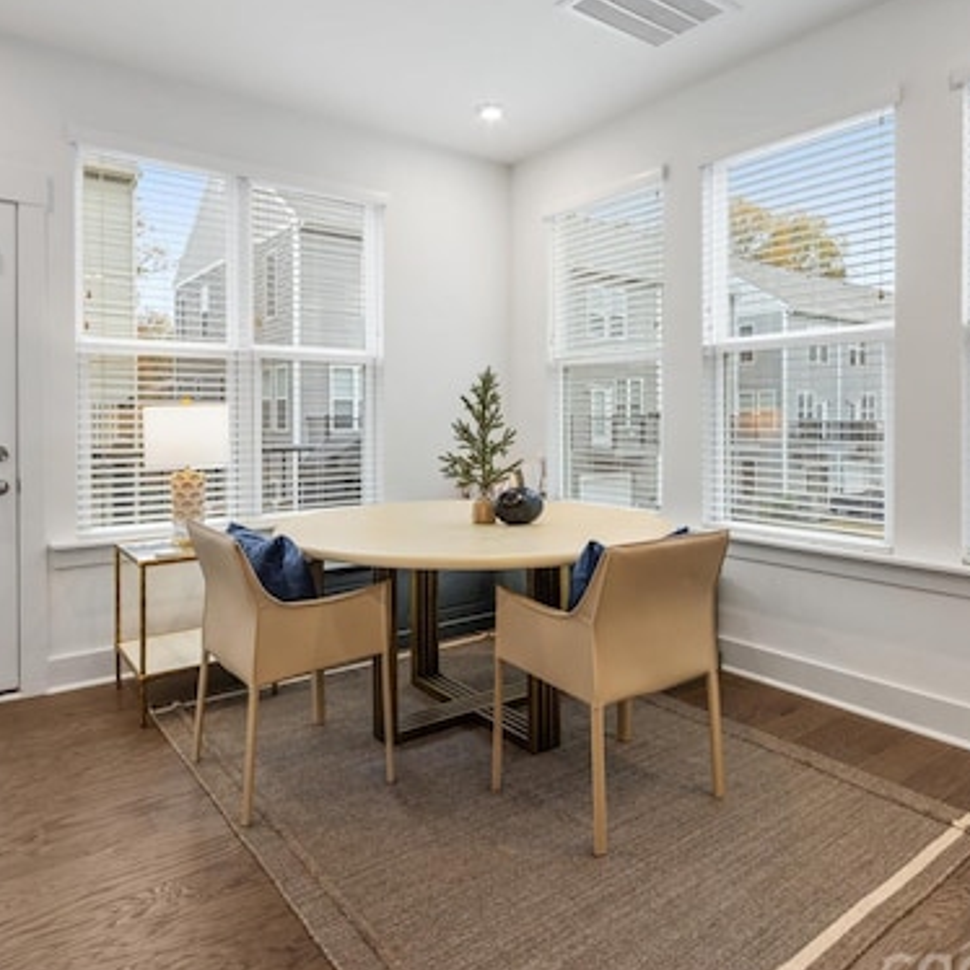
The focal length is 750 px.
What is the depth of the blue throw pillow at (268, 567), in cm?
244.5
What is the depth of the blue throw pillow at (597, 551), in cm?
226.0
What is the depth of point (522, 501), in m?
2.902
